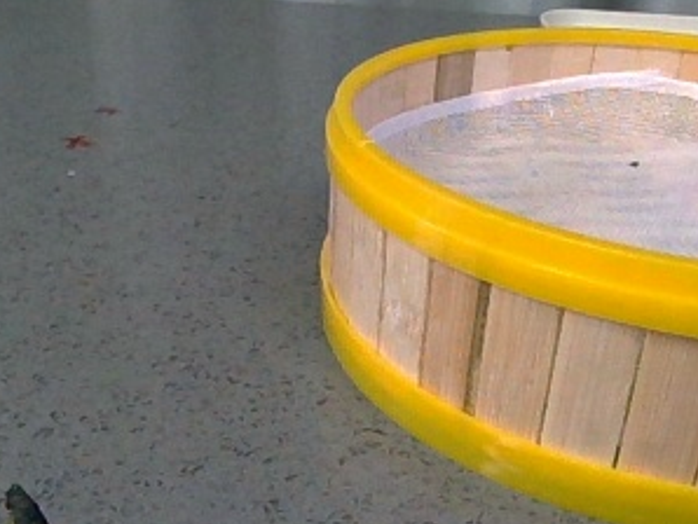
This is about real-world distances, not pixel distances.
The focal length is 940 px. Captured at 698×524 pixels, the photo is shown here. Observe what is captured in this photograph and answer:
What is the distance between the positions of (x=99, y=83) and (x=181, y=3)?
241 mm

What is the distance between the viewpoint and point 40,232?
34.5 cm

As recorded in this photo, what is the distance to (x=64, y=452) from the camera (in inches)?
8.99

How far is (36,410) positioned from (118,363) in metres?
0.030

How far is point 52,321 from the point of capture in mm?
286

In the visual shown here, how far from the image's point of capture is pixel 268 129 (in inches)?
18.20

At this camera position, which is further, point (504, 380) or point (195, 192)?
point (195, 192)

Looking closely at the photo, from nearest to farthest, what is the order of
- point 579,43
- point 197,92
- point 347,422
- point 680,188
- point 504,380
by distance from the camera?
point 504,380 → point 347,422 → point 680,188 → point 579,43 → point 197,92

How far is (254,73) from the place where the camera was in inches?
22.15

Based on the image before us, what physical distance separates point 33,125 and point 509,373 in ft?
1.063

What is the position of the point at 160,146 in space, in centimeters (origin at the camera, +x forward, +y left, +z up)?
(43.8, 8.6, 5.2)

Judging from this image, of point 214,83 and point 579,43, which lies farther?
point 214,83

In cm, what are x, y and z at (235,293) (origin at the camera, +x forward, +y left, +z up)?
(30.8, 3.7, -1.1)

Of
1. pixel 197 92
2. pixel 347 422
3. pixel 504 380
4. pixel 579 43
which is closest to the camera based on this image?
pixel 504 380

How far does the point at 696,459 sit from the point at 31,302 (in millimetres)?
204

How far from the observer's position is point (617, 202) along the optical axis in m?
0.318

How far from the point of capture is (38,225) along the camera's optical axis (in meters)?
0.351

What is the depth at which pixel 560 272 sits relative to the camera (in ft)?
0.637

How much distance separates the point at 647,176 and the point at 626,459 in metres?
0.162

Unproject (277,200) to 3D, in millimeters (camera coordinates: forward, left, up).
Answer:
(382, 29, 24)

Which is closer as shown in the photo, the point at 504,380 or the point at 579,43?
the point at 504,380

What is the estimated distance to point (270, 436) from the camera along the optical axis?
238mm

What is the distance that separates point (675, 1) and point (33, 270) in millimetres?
587
